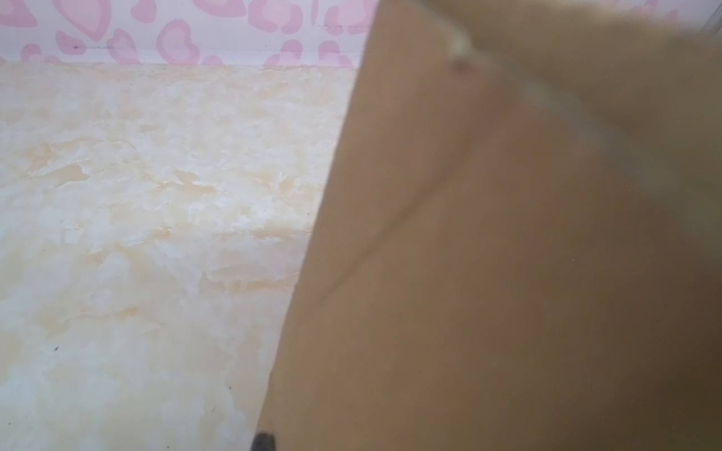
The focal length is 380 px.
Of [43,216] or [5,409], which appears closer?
[5,409]

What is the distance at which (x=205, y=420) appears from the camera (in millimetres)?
210

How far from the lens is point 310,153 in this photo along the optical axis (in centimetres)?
40.5

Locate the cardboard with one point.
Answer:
(539, 284)

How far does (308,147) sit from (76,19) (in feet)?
1.19

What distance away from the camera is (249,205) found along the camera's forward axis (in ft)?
1.10

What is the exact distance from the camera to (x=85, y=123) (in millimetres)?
365

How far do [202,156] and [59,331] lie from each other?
20.5cm

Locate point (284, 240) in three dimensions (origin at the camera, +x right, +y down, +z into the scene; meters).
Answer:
(-0.068, 0.012, 0.317)

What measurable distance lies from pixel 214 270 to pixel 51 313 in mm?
119

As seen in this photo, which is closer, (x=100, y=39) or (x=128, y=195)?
(x=128, y=195)

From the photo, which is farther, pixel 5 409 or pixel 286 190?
pixel 286 190

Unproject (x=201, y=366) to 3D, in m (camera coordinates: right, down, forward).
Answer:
(-0.106, 0.088, 0.230)

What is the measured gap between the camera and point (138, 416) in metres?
0.20

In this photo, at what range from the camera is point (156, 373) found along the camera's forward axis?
0.721ft

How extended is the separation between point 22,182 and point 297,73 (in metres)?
0.35

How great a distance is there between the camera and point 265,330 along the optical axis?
0.26 meters

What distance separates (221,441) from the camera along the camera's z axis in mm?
205
